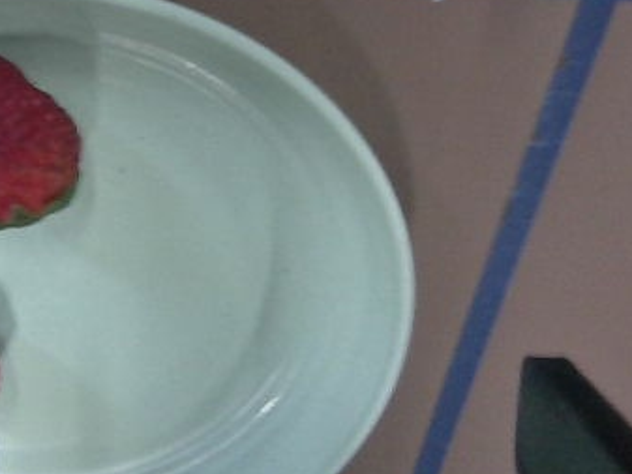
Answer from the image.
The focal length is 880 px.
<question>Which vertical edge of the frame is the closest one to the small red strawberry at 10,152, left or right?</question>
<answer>left</answer>
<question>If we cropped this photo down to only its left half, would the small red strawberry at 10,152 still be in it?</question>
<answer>yes</answer>
